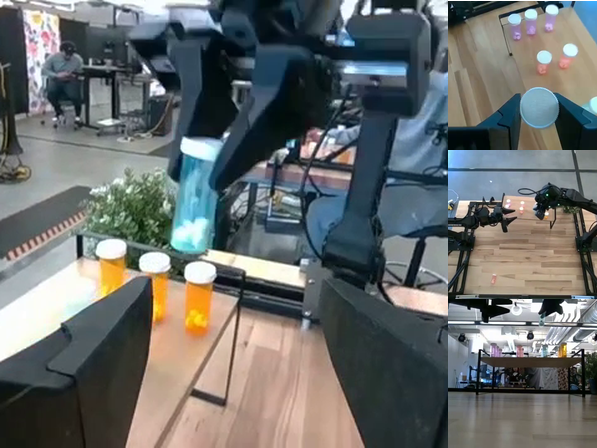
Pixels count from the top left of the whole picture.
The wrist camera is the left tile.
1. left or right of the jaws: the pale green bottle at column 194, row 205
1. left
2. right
1.
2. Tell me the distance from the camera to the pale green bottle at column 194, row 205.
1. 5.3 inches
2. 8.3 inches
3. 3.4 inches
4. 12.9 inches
2.
